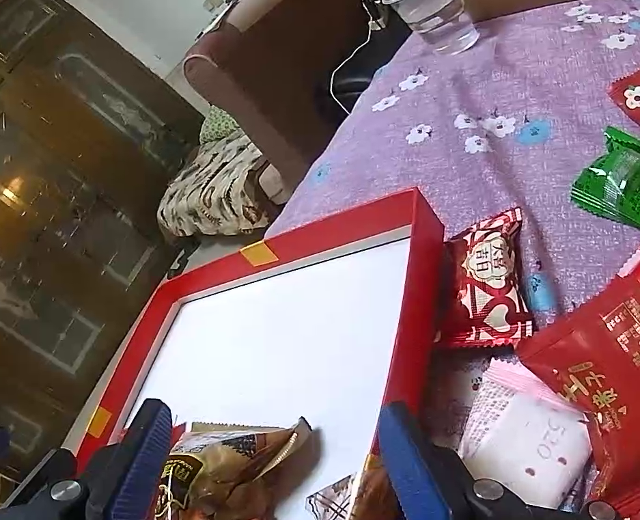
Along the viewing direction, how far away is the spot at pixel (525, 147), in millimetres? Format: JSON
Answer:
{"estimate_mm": 220}
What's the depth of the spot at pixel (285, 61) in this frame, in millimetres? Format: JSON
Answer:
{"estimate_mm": 1253}
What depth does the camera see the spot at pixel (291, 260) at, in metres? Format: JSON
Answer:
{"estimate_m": 0.270}
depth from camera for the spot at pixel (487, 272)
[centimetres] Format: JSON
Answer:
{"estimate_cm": 16.5}
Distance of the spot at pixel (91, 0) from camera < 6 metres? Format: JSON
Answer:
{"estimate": true}
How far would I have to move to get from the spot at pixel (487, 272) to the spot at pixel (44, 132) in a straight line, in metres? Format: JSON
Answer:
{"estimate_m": 3.183}
